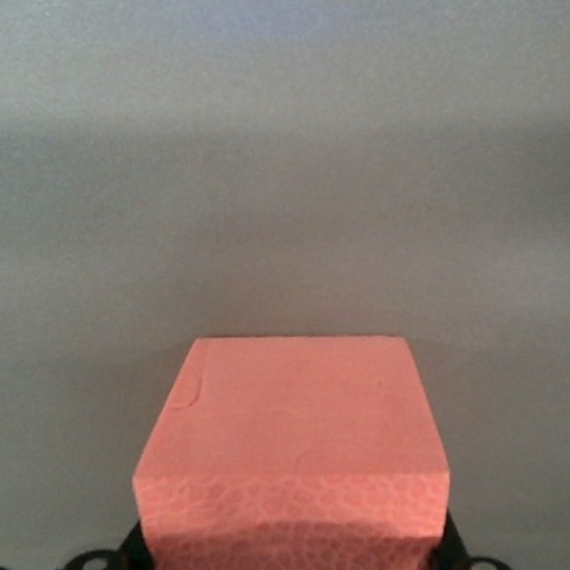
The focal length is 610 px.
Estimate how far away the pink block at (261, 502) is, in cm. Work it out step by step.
True span ≈ 5.8 cm
Opposite edges: (138, 502), (445, 502)
Span in the image = 445 − 138 = 307 px
Depth = focal length × true span / span in the image = 610 × 5.8 / 307 = 11.5 cm
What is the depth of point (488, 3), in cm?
13.6
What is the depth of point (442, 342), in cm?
16.8
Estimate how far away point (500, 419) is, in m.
0.18
